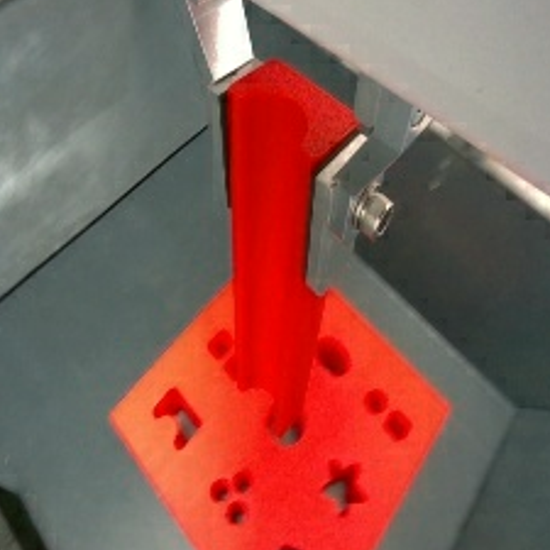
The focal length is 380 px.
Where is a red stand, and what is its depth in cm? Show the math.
Position in the image: (363, 419)
Opposite edges: (200, 314), (446, 404)
Span in pixels = sqrt((446 - 200)**2 + (404 - 314)**2) = 262 px
Real span ~ 25.0 cm
Depth = focal length * real span / span in pixels = 380 * 25.0 / 262 = 36.3 cm
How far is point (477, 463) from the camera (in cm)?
39.1
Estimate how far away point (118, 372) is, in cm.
42.2
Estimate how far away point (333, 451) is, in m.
0.344
